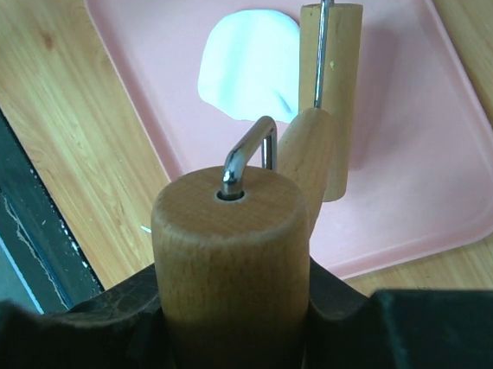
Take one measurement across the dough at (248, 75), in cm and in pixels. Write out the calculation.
True size ≈ 7.3 cm
Endpoints: (247, 119), (250, 10)
Size in pixels = sqrt((250 - 247)^2 + (119 - 10)^2) = 109 px
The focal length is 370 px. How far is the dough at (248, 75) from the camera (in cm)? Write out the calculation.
Depth = focal length * true size / size in pixels = 370 * 7.3 / 109 = 24.8 cm
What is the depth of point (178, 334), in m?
0.077
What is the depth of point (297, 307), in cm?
7.8
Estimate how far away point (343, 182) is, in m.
0.212
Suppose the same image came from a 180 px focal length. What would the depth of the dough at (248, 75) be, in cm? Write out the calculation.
Depth = focal length * true size / size in pixels = 180 * 7.3 / 109 = 12.1 cm
